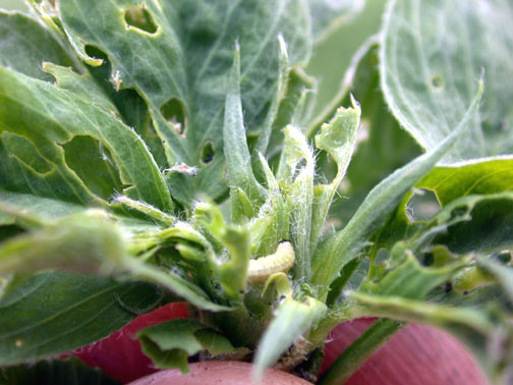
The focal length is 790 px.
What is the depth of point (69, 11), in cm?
9.1
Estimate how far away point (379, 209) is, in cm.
7.9
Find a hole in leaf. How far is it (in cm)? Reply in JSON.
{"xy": [93, 165], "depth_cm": 9.0}
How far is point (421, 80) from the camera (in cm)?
11.2
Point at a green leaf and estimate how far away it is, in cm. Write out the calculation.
Pixel: (379, 208)
Opposite edges: (311, 281), (480, 88)
Size in pixels = sqrt((480 - 311)^2 + (281 - 88)^2) = 257 px
True size ≈ 2.6 cm
Distance = focal length * true size / size in pixels = 790 * 2.6 / 257 = 8.0 cm
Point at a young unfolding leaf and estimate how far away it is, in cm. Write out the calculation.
Pixel: (239, 148)
Opposite edges: (235, 46), (239, 221)
Size in pixels = sqrt((239 - 235)^2 + (221 - 46)^2) = 175 px
True size ≈ 1.9 cm
Distance = focal length * true size / size in pixels = 790 * 1.9 / 175 = 8.6 cm
